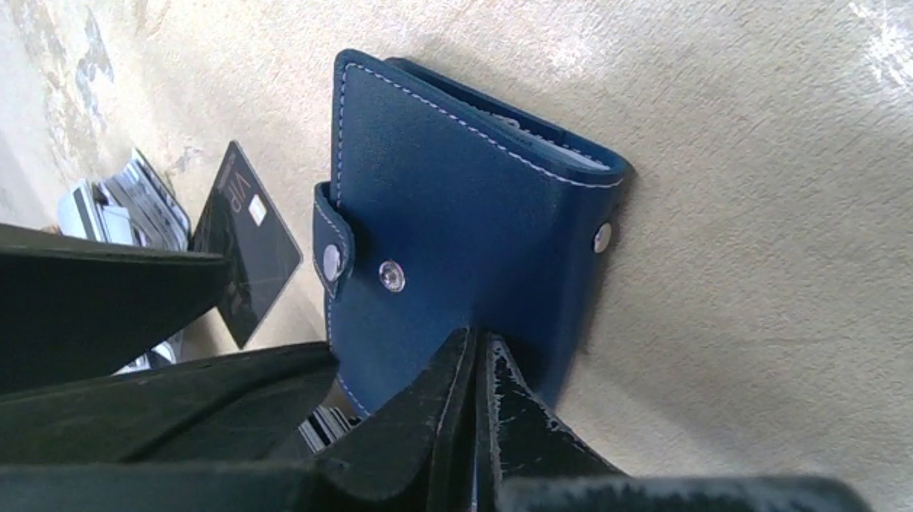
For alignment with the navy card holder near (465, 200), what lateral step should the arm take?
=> Left 0.2 centimeters.
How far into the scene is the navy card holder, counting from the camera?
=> 13.8 centimeters.
